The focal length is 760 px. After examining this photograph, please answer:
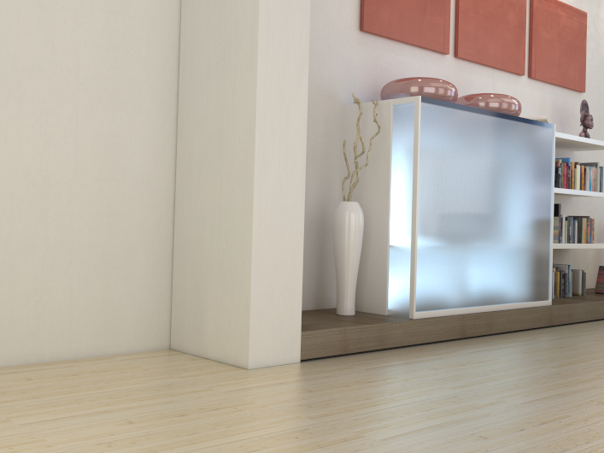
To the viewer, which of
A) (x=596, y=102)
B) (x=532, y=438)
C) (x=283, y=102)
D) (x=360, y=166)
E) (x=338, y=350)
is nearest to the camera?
(x=532, y=438)

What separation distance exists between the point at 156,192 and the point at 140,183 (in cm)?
12

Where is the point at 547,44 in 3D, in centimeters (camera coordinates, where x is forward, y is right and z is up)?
(698, 226, 168)

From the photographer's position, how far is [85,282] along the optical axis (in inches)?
157

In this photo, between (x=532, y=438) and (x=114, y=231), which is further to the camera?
(x=114, y=231)

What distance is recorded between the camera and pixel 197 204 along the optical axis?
13.7ft

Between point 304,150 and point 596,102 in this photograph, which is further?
point 596,102

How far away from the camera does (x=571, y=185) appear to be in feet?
21.7

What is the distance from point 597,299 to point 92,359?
4.39 meters

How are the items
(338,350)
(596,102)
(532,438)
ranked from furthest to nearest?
(596,102), (338,350), (532,438)

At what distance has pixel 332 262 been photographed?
5.20 metres

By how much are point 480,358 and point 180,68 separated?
2381 mm

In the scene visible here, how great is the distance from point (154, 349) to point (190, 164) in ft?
3.47

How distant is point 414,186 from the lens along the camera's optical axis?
15.5 ft

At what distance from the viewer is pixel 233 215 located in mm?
3925

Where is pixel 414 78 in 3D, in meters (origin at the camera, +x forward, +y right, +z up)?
(5.05, 0.75, 0.99)

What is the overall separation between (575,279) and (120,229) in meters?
4.36

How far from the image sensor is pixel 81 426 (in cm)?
269

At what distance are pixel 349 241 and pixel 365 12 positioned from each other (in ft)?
5.58

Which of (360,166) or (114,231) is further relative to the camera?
(360,166)

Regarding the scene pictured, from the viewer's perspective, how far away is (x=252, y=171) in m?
3.82

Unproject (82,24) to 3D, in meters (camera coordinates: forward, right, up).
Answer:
(3.93, -1.15, 1.06)

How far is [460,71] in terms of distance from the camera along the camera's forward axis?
6150 millimetres
